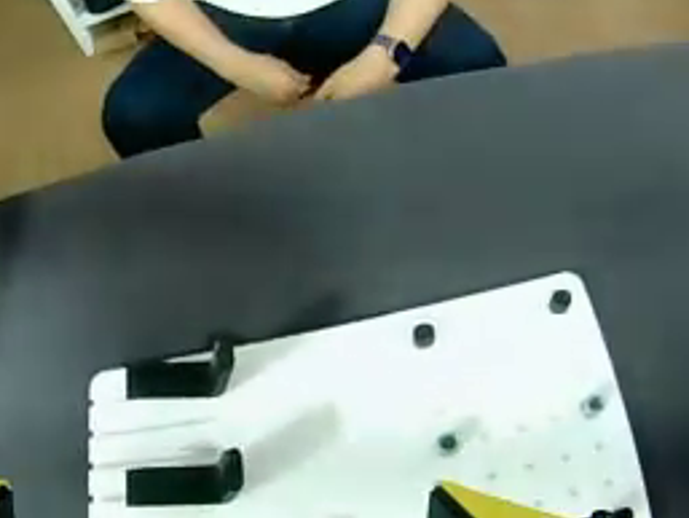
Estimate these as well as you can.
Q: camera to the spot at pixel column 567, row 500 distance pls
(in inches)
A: 9.9 in
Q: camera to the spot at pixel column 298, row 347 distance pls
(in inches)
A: 12.3 in
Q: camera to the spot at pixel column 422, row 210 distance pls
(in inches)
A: 14.2 in
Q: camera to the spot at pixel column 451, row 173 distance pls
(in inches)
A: 14.7 in
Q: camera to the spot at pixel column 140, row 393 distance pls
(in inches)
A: 11.3 in
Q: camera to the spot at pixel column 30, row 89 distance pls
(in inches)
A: 71.2 in
